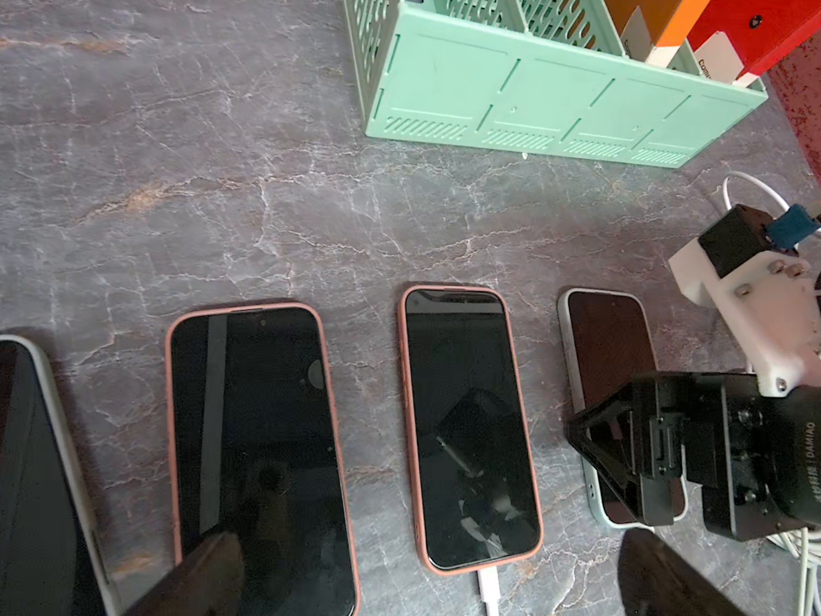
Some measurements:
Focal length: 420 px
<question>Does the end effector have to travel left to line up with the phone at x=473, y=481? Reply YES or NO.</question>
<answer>NO</answer>
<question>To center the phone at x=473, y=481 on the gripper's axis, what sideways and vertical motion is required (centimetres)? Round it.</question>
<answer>right: 2 centimetres, down: 9 centimetres</answer>
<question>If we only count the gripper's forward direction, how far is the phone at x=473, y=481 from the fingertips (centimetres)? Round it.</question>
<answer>about 11 centimetres</answer>
